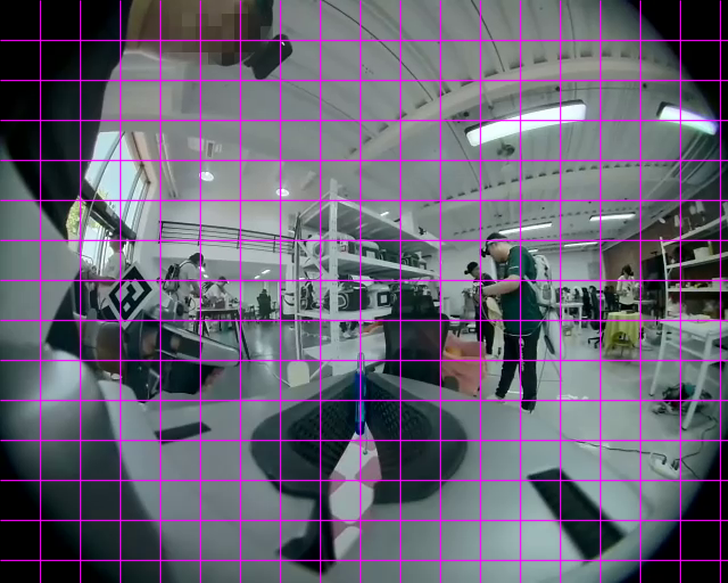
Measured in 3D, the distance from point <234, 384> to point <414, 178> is 3.7 m.
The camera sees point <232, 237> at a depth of 5.3 m.
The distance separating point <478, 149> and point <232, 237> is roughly 7.3 m.
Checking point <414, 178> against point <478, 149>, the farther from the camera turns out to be point <414, 178>.
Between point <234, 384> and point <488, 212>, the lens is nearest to point <234, 384>.
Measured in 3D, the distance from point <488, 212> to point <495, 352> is 2.9 m.
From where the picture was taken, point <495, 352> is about 2.5 m away.
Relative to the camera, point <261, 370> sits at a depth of 1.9 m.
